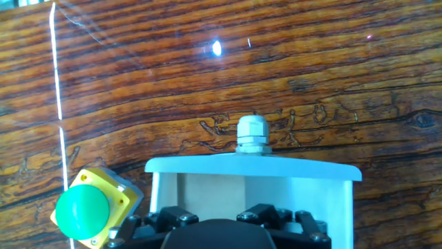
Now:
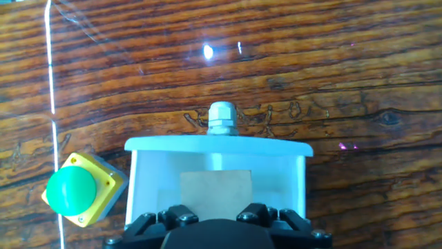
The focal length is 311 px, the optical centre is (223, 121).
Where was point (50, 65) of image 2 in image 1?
[56, 73]
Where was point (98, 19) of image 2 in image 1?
[106, 23]
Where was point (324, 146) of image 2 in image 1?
[354, 153]
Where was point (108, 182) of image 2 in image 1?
[121, 201]
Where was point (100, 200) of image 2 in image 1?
[113, 221]
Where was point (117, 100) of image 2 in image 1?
[128, 109]
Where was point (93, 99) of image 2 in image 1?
[103, 108]
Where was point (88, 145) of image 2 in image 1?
[98, 158]
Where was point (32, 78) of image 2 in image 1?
[37, 88]
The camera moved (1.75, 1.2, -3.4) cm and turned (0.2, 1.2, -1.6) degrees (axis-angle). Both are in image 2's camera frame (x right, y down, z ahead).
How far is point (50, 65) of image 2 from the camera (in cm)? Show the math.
In image 1: (56, 73)
Lens distortion: small
Corrected for the turn = (56, 73) rotated by (-0.2, -1.2, 1.6) degrees = (49, 69)
Shift in y = 69 - 65 = 4 px, too small to triangulate
Depth ≈ 48.7 cm
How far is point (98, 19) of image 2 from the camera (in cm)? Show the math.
In image 1: (106, 23)
Lens distortion: small
Corrected for the turn = (106, 23) rotated by (-0.2, -1.2, 1.6) degrees = (101, 20)
Shift in x = 101 - 98 = 3 px, too small to triangulate
Depth ≈ 49.7 cm
